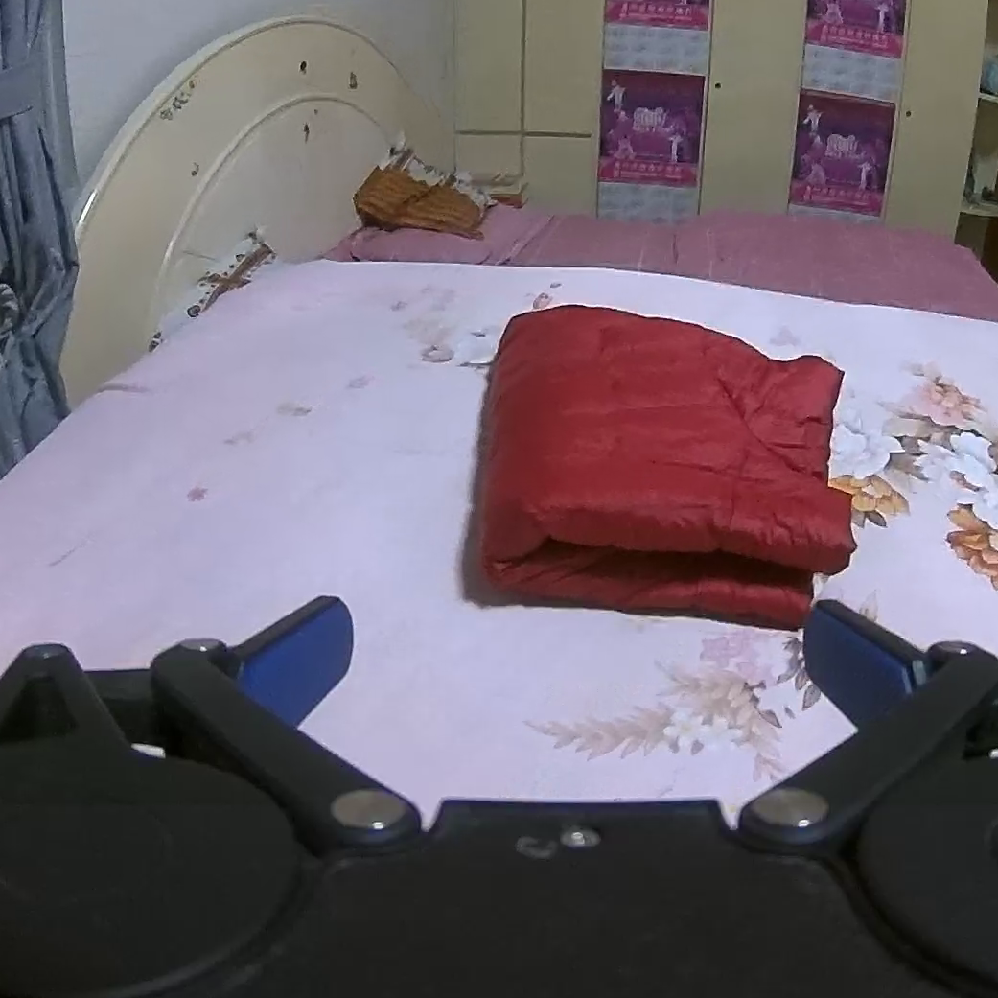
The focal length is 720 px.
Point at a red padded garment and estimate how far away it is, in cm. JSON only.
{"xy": [654, 466], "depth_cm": 42.9}
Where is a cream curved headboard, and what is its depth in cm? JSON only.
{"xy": [265, 133], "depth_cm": 128.9}
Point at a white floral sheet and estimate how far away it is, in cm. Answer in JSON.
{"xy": [291, 453], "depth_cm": 54.5}
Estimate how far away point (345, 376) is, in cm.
66.4
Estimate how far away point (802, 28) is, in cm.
218.7
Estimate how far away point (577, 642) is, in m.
0.400
